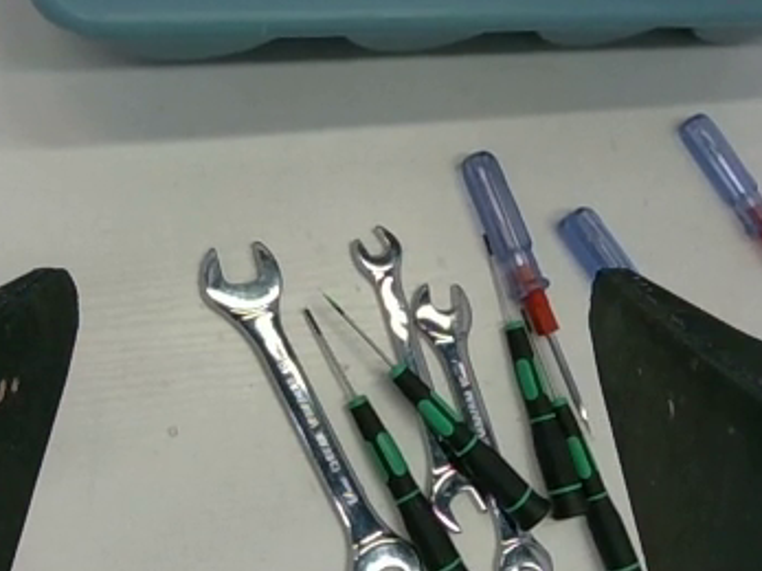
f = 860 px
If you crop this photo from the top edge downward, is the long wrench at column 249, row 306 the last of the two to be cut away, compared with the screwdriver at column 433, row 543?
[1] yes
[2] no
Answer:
2
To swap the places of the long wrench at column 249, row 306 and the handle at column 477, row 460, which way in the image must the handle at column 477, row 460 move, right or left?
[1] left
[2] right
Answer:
1
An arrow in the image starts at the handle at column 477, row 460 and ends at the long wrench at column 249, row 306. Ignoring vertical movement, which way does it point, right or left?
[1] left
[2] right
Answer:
1
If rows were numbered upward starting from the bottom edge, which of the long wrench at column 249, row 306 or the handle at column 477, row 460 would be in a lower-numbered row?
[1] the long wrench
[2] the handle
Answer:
2
